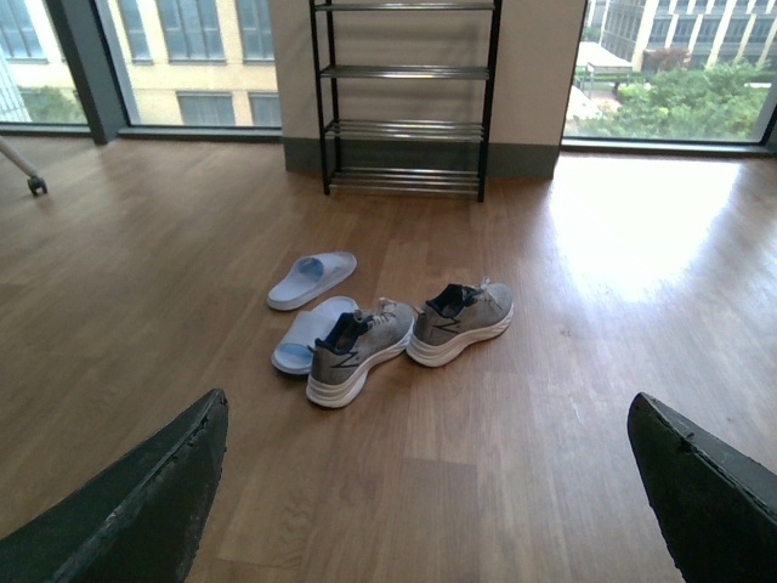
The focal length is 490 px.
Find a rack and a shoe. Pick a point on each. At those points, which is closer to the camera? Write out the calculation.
Rack: pixel (459, 181), depth: about 162.7 cm
Shoe: pixel (465, 316), depth: about 86.5 cm
Depths: 86.5 < 162.7
Closer: shoe
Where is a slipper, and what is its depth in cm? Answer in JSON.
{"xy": [313, 273], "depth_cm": 107.0}
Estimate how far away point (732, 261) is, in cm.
119.7
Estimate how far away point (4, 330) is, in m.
0.932
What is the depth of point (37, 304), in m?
1.013
